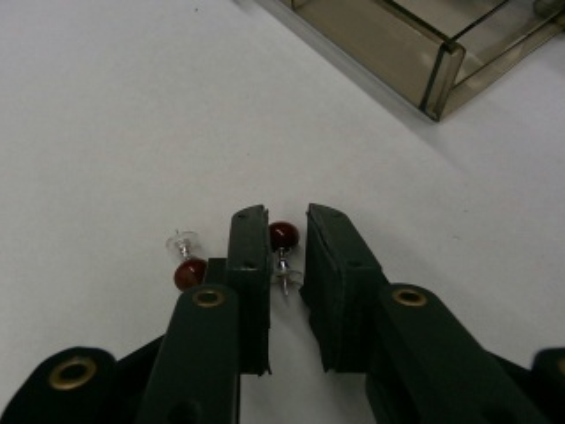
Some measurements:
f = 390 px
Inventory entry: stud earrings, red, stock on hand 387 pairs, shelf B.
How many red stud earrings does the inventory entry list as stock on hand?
387 pairs

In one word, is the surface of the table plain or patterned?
Plain

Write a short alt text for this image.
A dark gripper reaches for one of two red stud earrings on a white surface, with a smoky clear plastic tray nearby.

Estimate depth: the spot at pixel x=304, y=188. [centimeters]
Around 12.6 cm

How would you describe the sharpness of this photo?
Slightly soft and grainy

Is the white tabletop at x=41, y=133 less than 10 cm out from the lens?
No

In this picture, how far from the camera is the spot at pixel x=308, y=304? [centimeters]
Around 10.6 cm

What's the distance from my viewpoint to the smoky translucent plastic drawer organiser at x=447, y=53? [centimeters]
Around 10.8 cm

